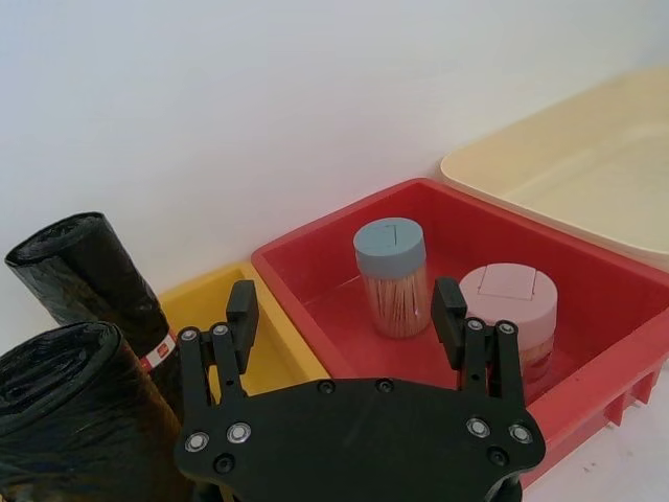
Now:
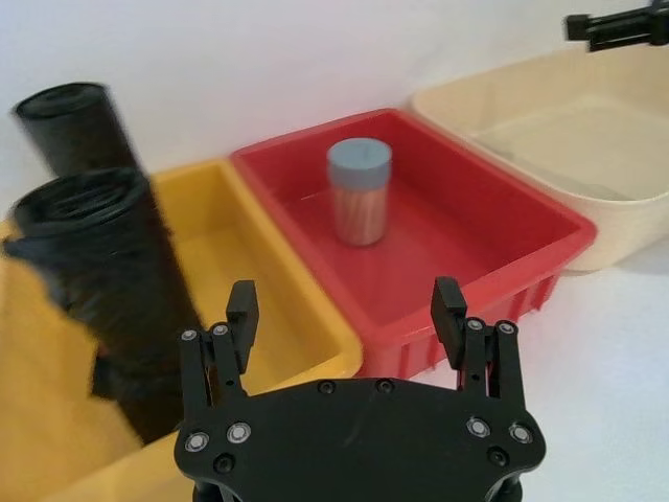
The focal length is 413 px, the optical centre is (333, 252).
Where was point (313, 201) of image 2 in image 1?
[346, 290]
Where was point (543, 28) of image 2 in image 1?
[567, 68]
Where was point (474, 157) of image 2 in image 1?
[519, 220]
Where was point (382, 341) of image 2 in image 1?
hidden
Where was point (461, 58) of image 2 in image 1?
[484, 114]
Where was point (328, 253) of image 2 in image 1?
[369, 351]
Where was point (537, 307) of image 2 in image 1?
[646, 404]
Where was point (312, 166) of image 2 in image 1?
[340, 253]
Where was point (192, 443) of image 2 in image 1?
on the gripper
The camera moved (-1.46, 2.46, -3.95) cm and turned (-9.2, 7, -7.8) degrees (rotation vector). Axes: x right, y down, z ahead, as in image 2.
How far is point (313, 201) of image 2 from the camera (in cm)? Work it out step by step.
In image 1: (346, 290)
Lens distortion: small
Corrected for the turn = (346, 290) rotated by (9.2, -7, 7.8) degrees = (295, 222)
Disparity in y = 222 - 201 = 21 px
Pixels from centre = 222 - 252 = -30 px
Depth = (focal length * move down - pixels from centre * move ahead) / disparity = (413 * 2.46 - (-30) * (-3.95)) / 21 = (1015.98 - 118.5) / 21 = 897.48 / 21 = 42.7 cm
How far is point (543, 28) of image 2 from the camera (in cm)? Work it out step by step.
In image 1: (567, 68)
Lens distortion: small
Corrected for the turn = (567, 68) rotated by (9.2, -7, 7.8) degrees = (547, 29)
Disparity in x = 547 - 543 = 4 px, too small to triangulate
Estimated depth: about 49.1 cm
